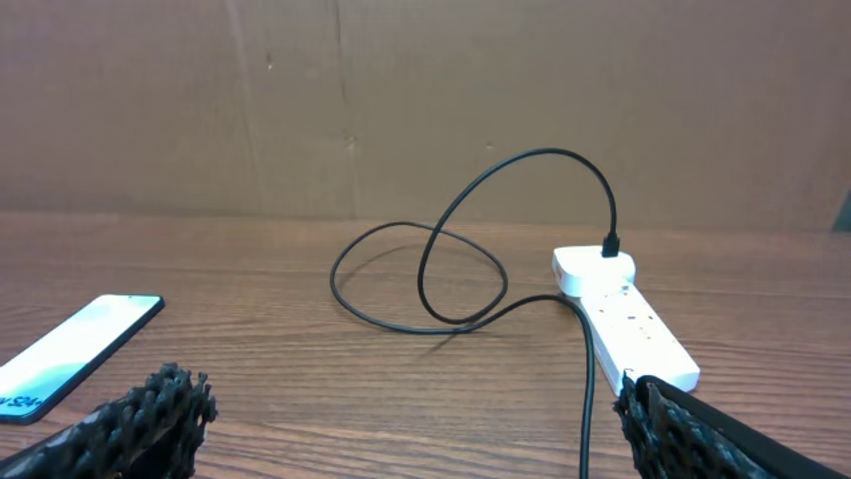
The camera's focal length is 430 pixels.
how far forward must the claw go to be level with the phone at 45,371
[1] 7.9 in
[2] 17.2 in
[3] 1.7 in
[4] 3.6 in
[1]
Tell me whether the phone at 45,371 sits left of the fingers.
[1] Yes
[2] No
[1]
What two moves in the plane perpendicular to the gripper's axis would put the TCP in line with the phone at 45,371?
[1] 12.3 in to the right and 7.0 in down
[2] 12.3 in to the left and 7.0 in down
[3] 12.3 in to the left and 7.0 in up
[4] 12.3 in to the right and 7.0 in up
[2]
